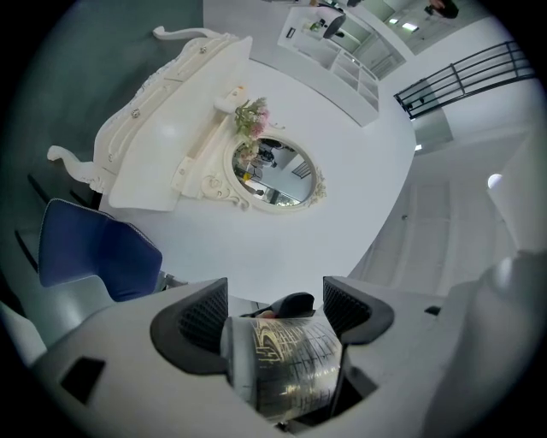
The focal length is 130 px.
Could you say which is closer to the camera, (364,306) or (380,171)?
(364,306)

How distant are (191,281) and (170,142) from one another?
754mm

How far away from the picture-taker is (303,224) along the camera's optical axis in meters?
0.83

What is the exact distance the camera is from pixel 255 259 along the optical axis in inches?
30.12

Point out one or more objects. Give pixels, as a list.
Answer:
- small bottle (286,364)

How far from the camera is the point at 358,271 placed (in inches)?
134.65

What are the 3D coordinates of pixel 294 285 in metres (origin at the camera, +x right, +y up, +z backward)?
(0.144, -0.488, -0.854)

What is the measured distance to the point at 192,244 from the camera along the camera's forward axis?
66.1 centimetres

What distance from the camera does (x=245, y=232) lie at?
73.6 centimetres

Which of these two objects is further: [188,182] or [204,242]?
[204,242]

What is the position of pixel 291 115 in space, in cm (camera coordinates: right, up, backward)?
(12.3, 74.0, -80.0)

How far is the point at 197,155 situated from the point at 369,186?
135.3cm

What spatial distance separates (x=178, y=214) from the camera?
627 mm

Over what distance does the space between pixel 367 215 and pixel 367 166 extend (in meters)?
0.46

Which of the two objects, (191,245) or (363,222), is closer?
(191,245)

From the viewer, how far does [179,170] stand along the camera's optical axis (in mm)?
499

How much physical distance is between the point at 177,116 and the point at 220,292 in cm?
57.5

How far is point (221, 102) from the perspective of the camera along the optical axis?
492 mm
